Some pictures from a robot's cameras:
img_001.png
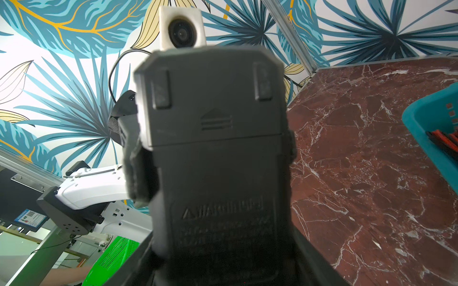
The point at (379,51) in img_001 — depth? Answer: About 48.6 centimeters.
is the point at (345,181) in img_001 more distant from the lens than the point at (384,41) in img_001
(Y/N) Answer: N
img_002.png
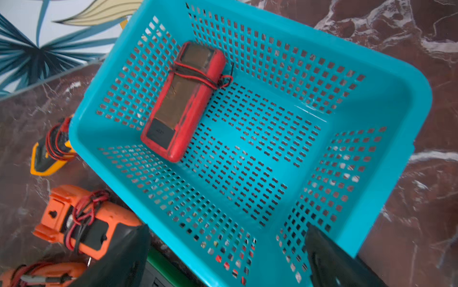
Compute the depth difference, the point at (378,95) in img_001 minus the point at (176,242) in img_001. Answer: The point at (378,95) in img_001 is 36.3 centimeters farther back.
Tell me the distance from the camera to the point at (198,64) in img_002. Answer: Its depth is about 26.2 centimeters.
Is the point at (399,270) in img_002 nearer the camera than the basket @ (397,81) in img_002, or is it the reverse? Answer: The nearer one is the basket @ (397,81) in img_002.
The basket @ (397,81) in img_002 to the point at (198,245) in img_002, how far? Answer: Looks like 24.8 centimeters.
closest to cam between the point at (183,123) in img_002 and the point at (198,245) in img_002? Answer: The point at (198,245) in img_002, it seems.
